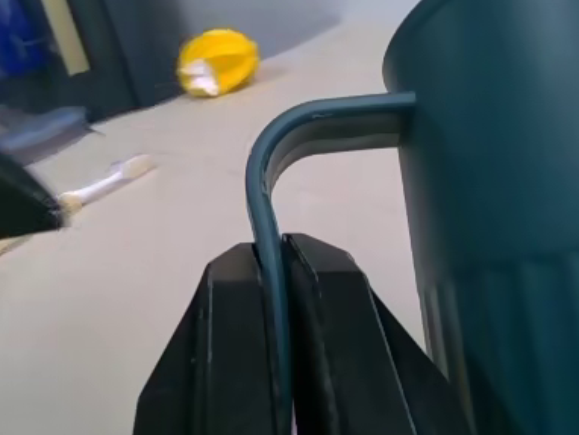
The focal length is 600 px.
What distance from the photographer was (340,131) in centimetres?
10.0

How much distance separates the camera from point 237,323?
0.07 metres

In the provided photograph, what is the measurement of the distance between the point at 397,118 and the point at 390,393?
0.165 feet

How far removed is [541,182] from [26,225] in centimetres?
12.4

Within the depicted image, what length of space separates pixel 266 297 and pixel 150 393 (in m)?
0.02

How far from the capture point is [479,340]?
8.8 centimetres

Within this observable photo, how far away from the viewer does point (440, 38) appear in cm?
9.4

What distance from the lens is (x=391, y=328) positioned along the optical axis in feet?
0.24

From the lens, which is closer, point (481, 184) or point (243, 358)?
point (243, 358)

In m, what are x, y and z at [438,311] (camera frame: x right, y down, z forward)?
(0.023, 0.015, 0.096)

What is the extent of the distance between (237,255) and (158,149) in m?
0.51

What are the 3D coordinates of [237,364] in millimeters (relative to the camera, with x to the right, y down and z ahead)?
(-6, 16, 64)

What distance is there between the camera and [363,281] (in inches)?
3.20

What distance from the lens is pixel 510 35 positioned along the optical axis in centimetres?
8.8

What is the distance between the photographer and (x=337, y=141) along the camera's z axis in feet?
0.34

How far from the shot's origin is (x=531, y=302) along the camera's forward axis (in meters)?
0.08

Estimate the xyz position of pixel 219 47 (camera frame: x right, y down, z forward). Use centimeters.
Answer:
(-7.9, -18.9, 66.7)

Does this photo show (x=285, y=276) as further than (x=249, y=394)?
Yes

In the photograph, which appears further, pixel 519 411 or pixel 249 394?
pixel 519 411
